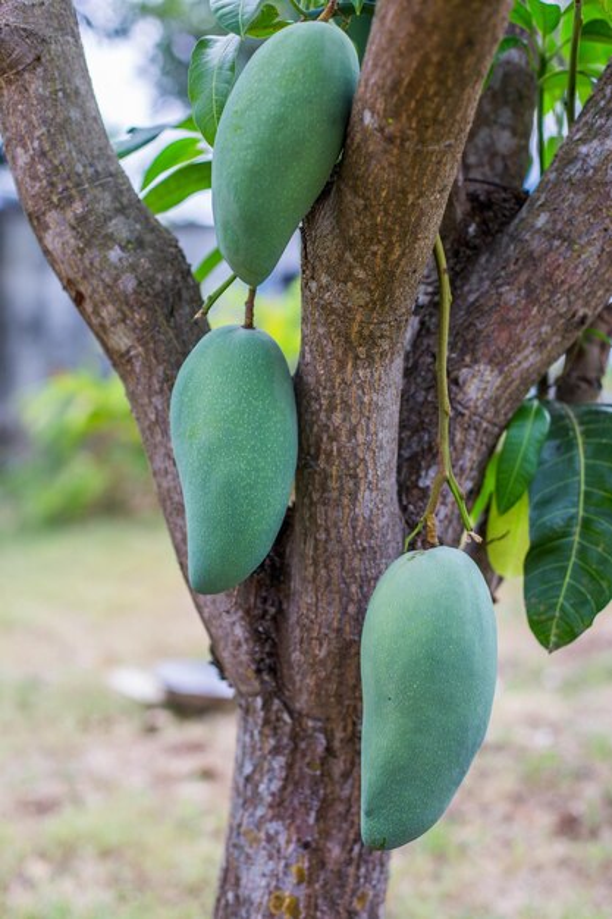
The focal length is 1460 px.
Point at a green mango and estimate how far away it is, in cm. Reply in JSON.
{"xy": [423, 690], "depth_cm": 68.6}
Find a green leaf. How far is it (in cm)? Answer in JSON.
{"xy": [520, 452], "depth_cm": 84.8}
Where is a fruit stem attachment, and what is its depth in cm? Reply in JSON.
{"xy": [442, 419], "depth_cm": 74.6}
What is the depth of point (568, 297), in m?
0.809
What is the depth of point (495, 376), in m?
0.824
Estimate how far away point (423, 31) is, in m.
0.622
